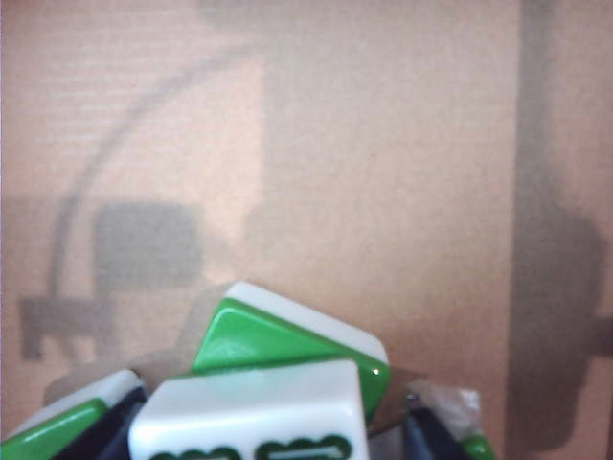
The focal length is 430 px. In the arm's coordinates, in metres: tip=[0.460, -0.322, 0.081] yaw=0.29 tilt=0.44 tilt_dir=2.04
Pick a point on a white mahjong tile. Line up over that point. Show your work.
White mahjong tile: pixel (251, 413)
Where the gripper would land: (272, 405)
Gap right in the image ~ 0.000 m
Gap up in the image ~ 0.005 m
Image right, in the arm's axes = (cos(yaw), sin(yaw)) = (cos(0.29), sin(0.29)) = (0.958, 0.286)
Image up, in the arm's axes = (-sin(yaw), cos(yaw)) = (-0.286, 0.958)
Move = gap right * image right + gap up * image up = 0.000 * (0.958, 0.286) + 0.005 * (-0.286, 0.958) = (-0.001, 0.005) m
Target = tip + move = (0.460, -0.322) + (-0.001, 0.005) = (0.459, -0.317) m
Distance to move = sqrt((-0.001)**2 + 0.005**2) = 0.005 m
Already lined up (within 0.02 m)? 0.005 < 0.02, so yes
